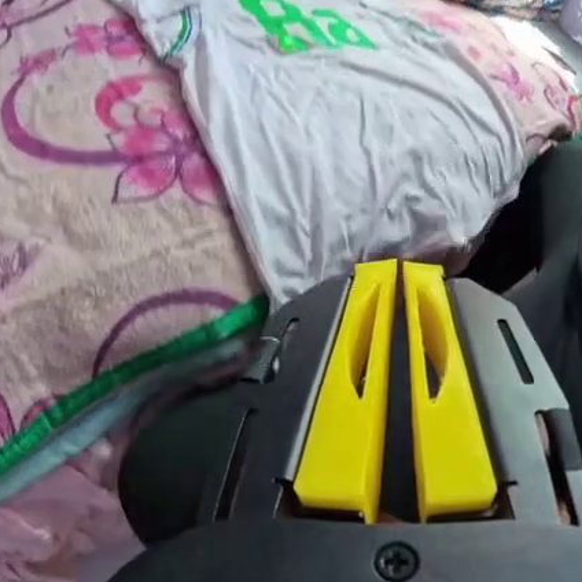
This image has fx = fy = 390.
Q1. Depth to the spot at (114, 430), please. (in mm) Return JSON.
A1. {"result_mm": 403}

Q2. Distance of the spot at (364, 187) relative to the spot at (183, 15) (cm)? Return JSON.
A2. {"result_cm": 46.1}

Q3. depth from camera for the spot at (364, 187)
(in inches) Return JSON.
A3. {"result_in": 20.2}

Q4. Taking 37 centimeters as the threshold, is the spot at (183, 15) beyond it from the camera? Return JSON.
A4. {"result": true}

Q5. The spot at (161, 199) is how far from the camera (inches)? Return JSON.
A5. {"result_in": 16.1}

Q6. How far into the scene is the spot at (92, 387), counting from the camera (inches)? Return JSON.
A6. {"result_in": 14.0}

